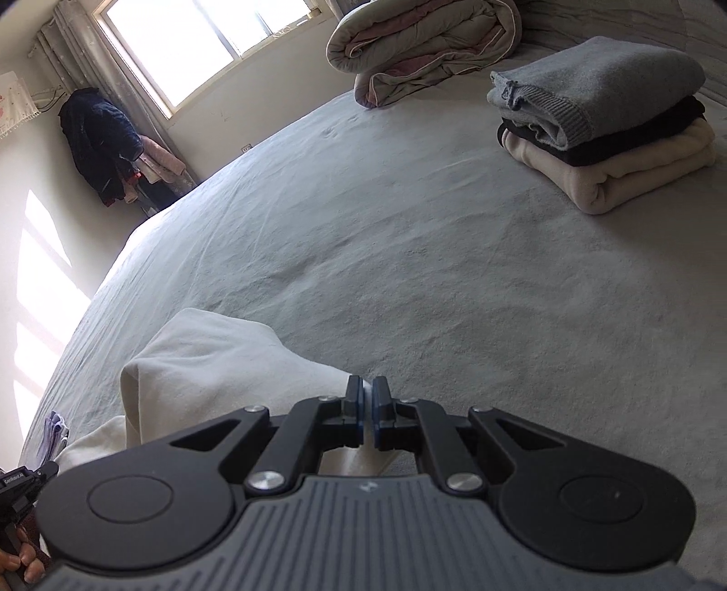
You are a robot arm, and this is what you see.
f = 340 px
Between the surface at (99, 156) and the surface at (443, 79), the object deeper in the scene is the surface at (99, 156).
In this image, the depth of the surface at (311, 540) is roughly 0.04 m.
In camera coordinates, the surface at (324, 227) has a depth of 0.45 m.
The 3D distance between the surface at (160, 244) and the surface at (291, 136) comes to 0.59 m.
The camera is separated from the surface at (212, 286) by 0.51 m.
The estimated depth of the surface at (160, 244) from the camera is 1.02 m.
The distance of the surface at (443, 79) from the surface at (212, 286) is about 0.72 m.
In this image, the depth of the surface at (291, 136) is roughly 1.04 m.
